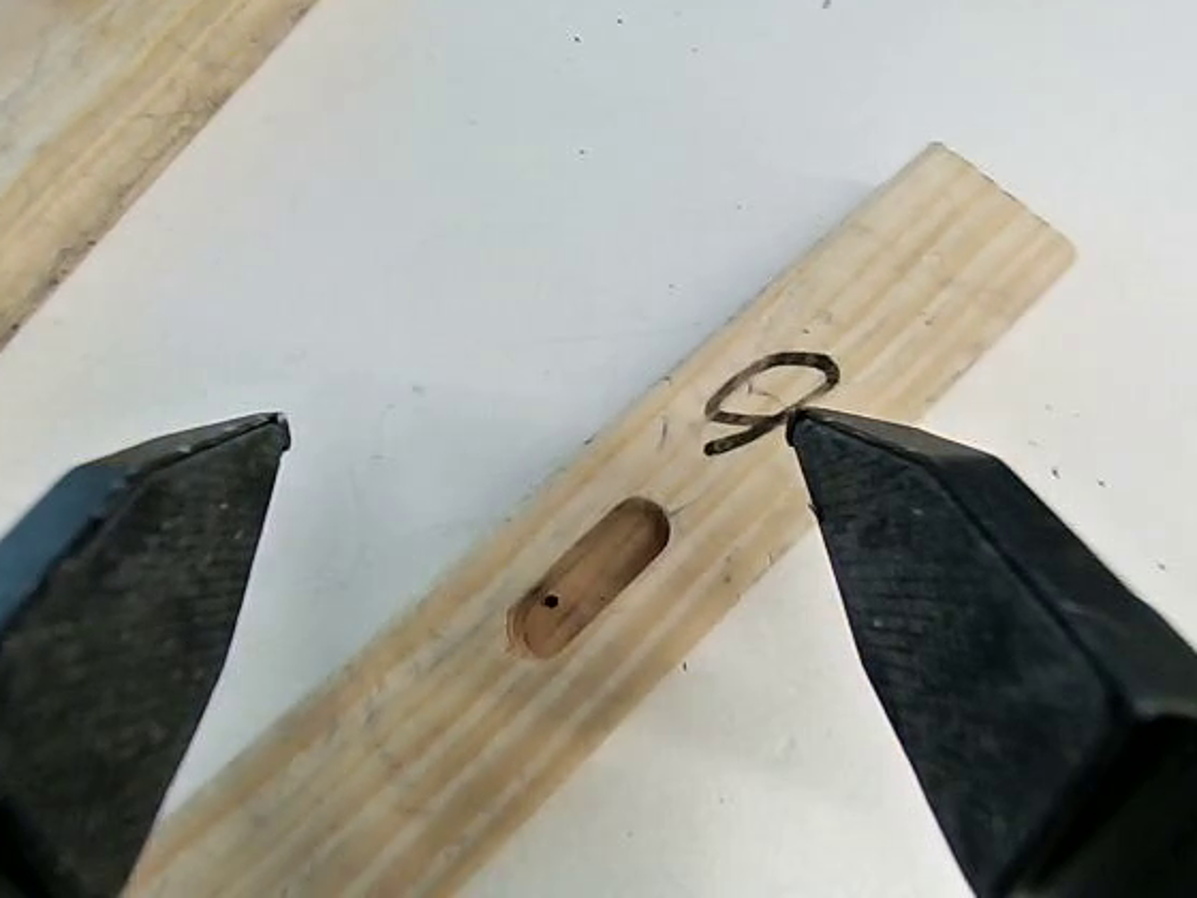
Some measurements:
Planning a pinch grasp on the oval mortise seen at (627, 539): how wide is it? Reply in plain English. Roughly 1.1 cm.
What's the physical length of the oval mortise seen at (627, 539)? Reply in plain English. Looks like 3.4 cm.
